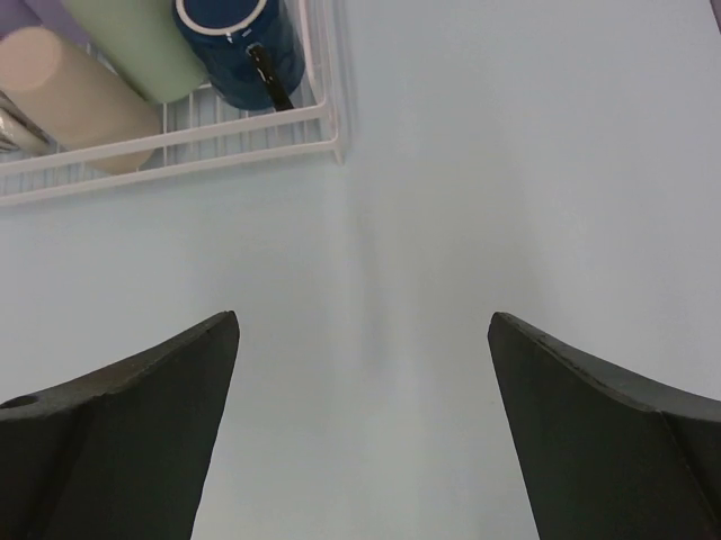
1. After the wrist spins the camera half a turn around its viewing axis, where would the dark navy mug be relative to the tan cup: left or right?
Left
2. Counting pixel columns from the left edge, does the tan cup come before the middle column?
Yes
